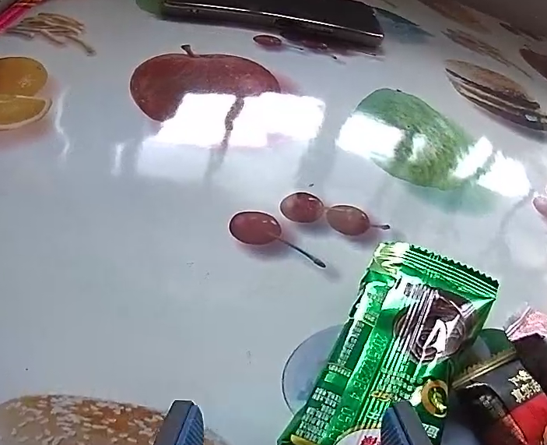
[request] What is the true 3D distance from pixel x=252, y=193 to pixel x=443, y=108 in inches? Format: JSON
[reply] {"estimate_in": 6}
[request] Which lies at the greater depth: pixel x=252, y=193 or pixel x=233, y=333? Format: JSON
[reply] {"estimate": "pixel x=252, y=193"}
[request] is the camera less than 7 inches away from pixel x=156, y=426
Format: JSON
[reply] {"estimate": true}
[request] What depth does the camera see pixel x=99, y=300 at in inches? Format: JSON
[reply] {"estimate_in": 6}
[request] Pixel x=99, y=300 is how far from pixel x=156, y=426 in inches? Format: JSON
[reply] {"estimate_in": 2}
